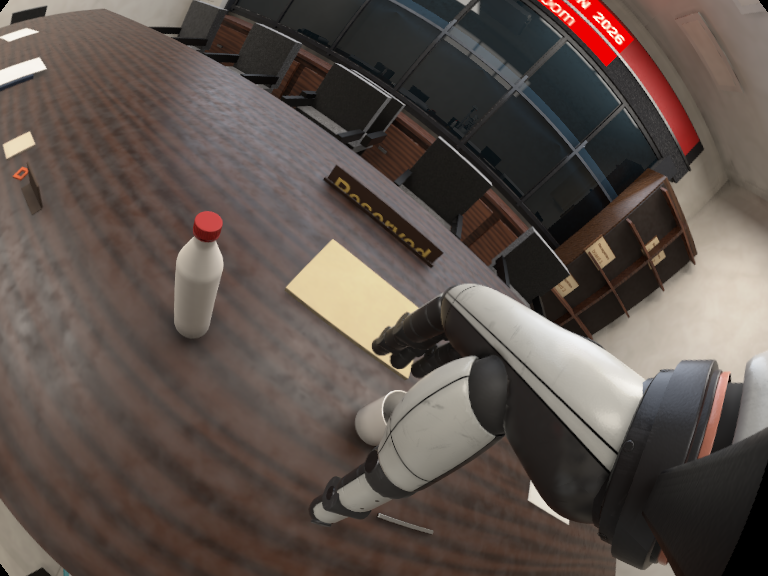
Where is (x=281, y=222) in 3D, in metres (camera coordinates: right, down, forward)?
(-0.265, -0.169, 0.691)

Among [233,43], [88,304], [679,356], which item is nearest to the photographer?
[88,304]

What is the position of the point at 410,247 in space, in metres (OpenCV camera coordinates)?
(0.093, -0.142, 0.991)

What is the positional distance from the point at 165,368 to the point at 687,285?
437.4 centimetres

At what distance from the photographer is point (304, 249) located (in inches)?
27.04

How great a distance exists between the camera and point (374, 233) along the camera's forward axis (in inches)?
36.40

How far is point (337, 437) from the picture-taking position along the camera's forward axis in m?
0.46

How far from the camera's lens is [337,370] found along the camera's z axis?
1.791 feet

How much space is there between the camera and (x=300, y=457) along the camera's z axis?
39.7 centimetres

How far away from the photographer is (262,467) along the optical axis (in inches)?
13.80

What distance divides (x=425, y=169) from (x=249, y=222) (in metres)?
1.73

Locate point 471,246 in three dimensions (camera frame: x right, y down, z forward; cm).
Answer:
(92.2, -43.7, 288.6)

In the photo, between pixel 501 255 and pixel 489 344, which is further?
pixel 501 255

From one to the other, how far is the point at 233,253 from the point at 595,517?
0.65m

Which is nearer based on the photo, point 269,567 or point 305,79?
point 269,567

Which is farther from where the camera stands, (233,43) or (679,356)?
(233,43)

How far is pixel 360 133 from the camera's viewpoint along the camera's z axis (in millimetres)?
1990

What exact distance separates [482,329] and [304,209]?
757mm

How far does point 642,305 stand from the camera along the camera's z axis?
2619 mm

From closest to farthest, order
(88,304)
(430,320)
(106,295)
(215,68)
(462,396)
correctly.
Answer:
(462,396) → (430,320) → (88,304) → (106,295) → (215,68)

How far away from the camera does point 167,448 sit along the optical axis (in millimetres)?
278

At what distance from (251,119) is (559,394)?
4.044ft

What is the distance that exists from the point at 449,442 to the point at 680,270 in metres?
4.35
